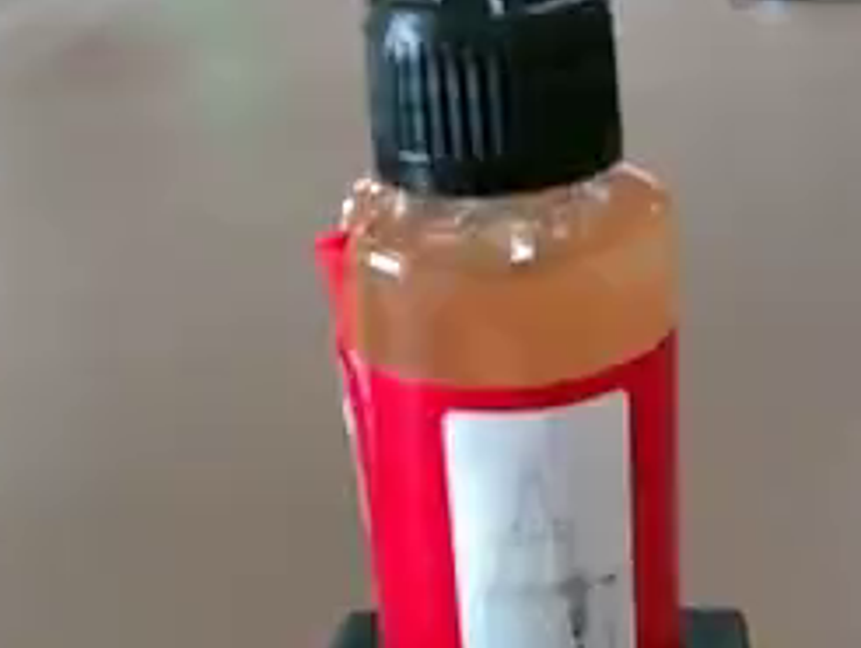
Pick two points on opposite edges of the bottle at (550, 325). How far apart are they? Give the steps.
Real span ~ 2.9 cm
Edge pixels: (342, 331), (675, 323)
Apparent span = sqrt((675 - 342)**2 + (331 - 323)**2) = 333 px
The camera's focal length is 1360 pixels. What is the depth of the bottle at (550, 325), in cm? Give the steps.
Distance = focal length * real span / apparent span = 1360 * 2.9 / 333 = 11.8 cm
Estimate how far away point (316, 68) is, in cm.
52.4
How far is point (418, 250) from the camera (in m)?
0.112
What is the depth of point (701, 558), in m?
0.208
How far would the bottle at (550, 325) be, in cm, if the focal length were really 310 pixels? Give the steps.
Distance = focal length * real span / apparent span = 310 * 2.9 / 333 = 2.7 cm
